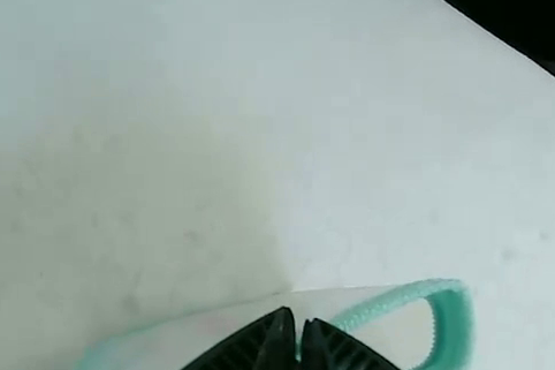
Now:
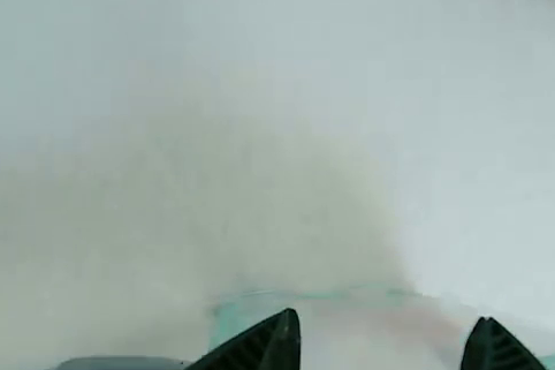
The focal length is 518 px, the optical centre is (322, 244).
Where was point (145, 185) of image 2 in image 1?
out of view
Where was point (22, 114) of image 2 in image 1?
out of view
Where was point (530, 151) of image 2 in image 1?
[388, 114]
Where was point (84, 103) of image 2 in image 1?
out of view
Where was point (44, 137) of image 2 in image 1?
out of view
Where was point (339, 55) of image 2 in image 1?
[180, 37]
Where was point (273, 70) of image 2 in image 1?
[109, 61]
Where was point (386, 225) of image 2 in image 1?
[250, 208]
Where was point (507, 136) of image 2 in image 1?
[364, 102]
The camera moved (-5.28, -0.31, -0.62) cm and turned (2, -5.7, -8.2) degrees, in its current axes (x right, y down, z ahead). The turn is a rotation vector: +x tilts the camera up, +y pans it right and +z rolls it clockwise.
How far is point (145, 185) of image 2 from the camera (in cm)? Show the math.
In image 1: out of view, so can't triangulate
Depth: about 33.6 cm
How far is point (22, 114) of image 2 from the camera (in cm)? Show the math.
In image 1: out of view, so can't triangulate
Depth: about 33.9 cm
